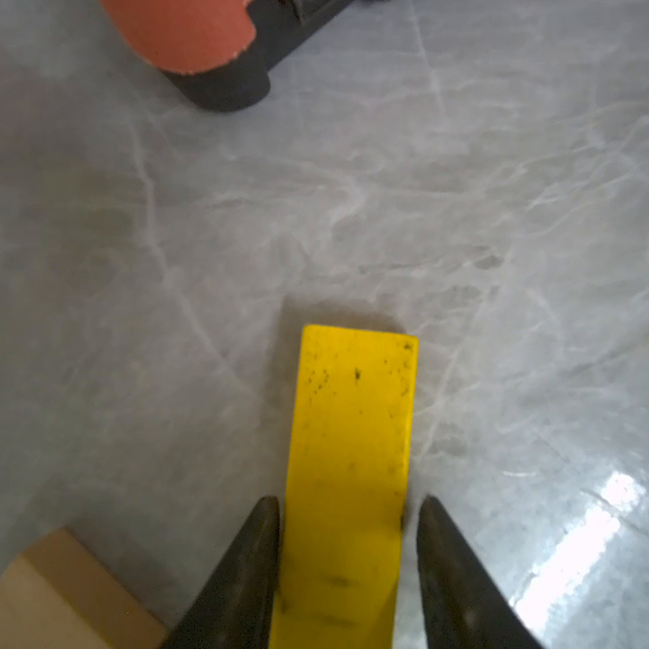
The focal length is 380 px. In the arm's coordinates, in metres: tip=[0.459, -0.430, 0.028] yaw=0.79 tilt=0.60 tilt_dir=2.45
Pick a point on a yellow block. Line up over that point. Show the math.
Yellow block: pixel (352, 442)
Where the gripper would land: (346, 521)
Gap right in the picture ≈ 0.002 m
Gap up in the picture ≈ 0.020 m
Picture right, in the arm's axes = (cos(yaw), sin(yaw)) = (cos(0.79), sin(0.79)) = (0.704, 0.710)
Picture up, in the arm's axes = (-sin(yaw), cos(yaw)) = (-0.710, 0.704)
Move = gap right * picture right + gap up * picture up = 0.002 * (0.704, 0.710) + 0.020 * (-0.710, 0.704) = (-0.013, 0.015) m
Target = tip + move = (0.459, -0.430) + (-0.013, 0.015) = (0.446, -0.415) m
Length of the move = sqrt((-0.013)^2 + 0.015^2) = 0.01985 m
Already lined up (within 0.02 m)? 0.01985 < 0.02, so yes
